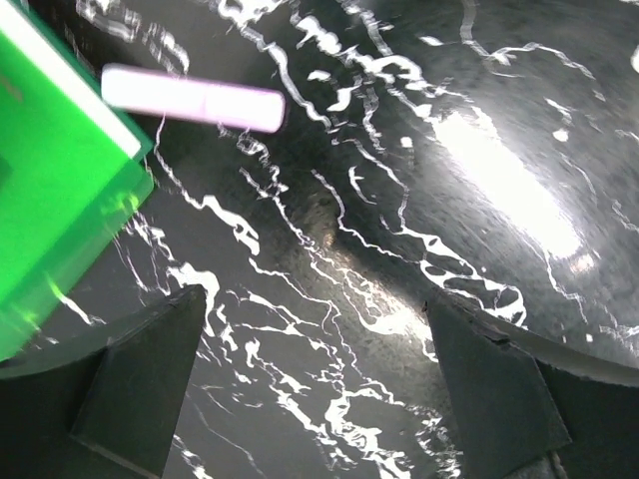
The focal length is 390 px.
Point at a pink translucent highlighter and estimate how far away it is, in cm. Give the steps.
Position in the image: (138, 90)
Opposite edges: (102, 84), (283, 114)
Size in pixels = sqrt((283 - 102)**2 + (114 - 84)**2) = 183 px
Physical size ~ 11.8 cm
Distance = focal length * physical size / size in pixels = 390 * 11.8 / 183 = 25.1 cm
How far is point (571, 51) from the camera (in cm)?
22.0
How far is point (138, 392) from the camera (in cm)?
9.5
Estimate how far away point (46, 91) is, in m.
0.261
